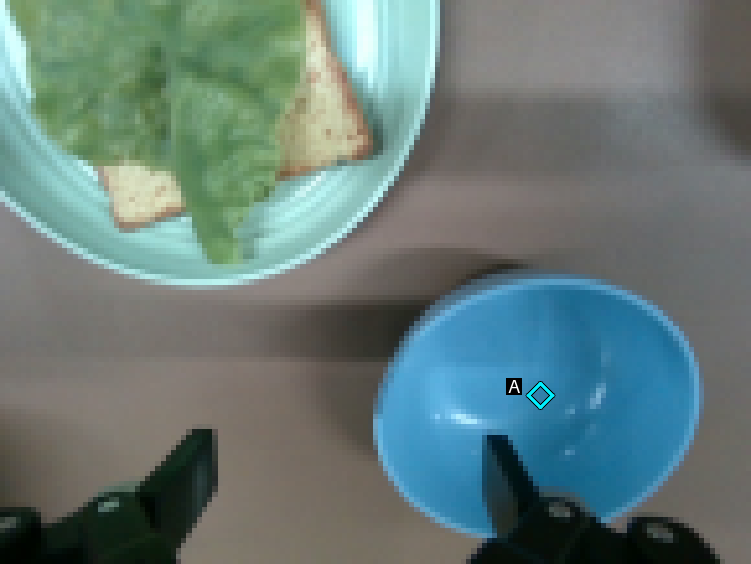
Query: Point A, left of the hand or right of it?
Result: right
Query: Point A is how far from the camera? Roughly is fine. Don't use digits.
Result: twenty-four centimetres
